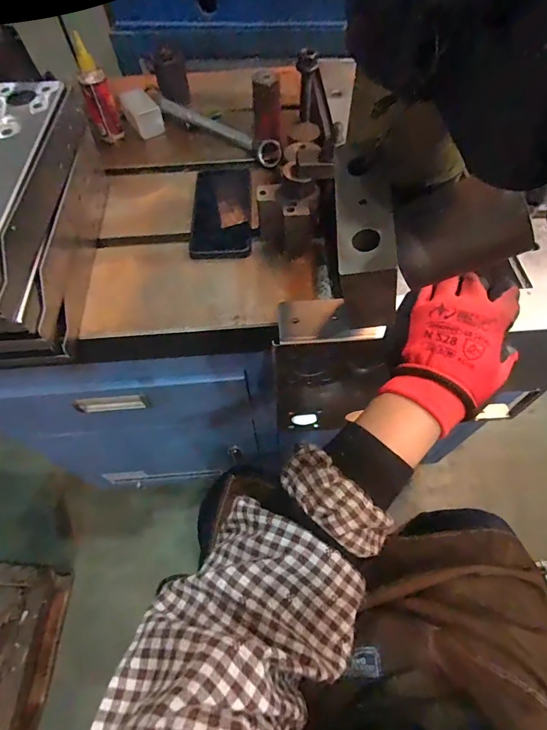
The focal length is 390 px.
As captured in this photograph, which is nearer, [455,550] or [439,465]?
[455,550]

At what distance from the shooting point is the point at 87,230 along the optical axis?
0.492 metres

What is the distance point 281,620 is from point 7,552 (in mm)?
1121

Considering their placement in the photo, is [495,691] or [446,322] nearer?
[446,322]

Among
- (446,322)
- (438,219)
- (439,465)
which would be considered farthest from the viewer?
(439,465)

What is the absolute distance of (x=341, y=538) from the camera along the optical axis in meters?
0.251

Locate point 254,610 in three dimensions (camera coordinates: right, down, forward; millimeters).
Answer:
(-11, 140, 220)

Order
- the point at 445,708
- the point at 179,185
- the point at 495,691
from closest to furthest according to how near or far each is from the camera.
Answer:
the point at 445,708 < the point at 495,691 < the point at 179,185

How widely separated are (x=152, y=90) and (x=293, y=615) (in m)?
0.771

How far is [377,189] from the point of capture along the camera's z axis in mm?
164

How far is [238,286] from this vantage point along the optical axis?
46.5cm

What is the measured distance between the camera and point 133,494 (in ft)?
3.530

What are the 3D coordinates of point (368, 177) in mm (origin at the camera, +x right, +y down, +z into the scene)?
(41, -81, 167)

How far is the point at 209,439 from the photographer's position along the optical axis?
808 mm

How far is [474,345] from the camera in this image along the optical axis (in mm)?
282

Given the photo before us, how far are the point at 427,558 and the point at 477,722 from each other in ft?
0.942

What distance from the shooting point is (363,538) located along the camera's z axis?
25.8 cm

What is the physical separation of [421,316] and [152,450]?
677 mm

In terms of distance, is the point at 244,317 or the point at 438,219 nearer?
the point at 438,219

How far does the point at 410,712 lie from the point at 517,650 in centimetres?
20.3

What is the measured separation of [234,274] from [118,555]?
2.963 ft

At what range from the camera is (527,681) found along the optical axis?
403 millimetres

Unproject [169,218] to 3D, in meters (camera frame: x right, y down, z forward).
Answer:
(-0.145, -0.204, 0.539)
